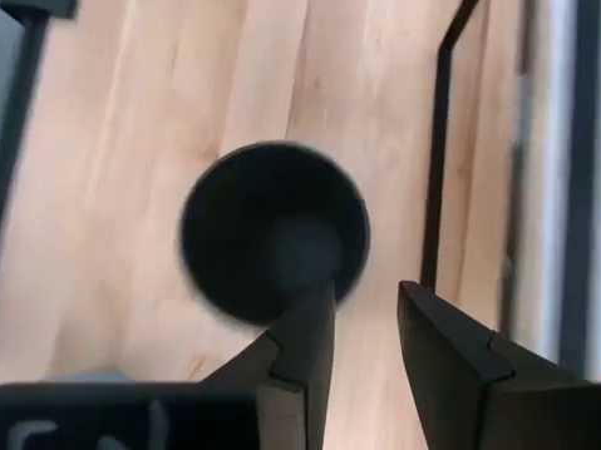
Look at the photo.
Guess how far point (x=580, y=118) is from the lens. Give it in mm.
Point (x=580, y=118) is at a depth of 146 mm.
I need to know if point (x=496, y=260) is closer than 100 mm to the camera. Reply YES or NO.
NO
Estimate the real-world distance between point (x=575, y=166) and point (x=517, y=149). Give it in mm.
A string stretched from point (x=575, y=166) to point (x=517, y=149) would measure 21 mm.
